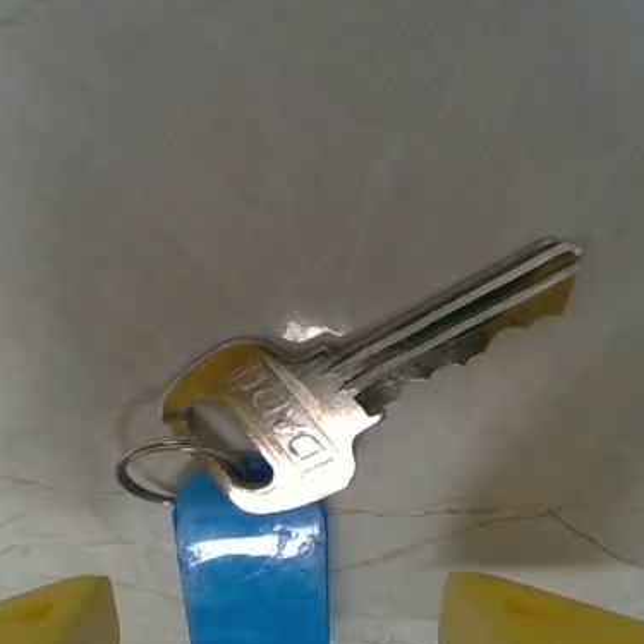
1. When handing tools across in bottom-to-top image order, which of the blade @ (462, 309) or the keys @ (270, 421) passes over first?
(A) the keys
(B) the blade
A
2. With x counting up from the image's left edge, would assigning the keys @ (270, 421)'s x to the blade @ (462, 309) by mistake give an x that is too large or too small?
(A) too small
(B) too large
A
3. Turned a quarter turn clockwise, would the blue tag @ (248, 576) sit above the blade @ (462, 309) in the picture?
(A) no
(B) yes
B
